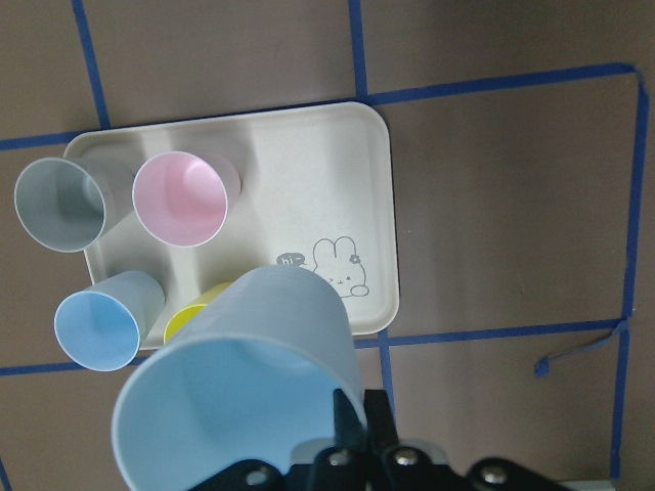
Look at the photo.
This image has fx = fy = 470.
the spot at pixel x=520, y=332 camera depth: 48.4 cm
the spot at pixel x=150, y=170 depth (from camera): 38.1 cm
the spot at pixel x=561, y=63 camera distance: 40.6 cm
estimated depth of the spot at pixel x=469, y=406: 51.2 cm
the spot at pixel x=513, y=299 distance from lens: 47.3 cm
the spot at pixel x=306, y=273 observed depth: 20.1 cm
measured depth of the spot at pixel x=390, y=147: 43.7 cm
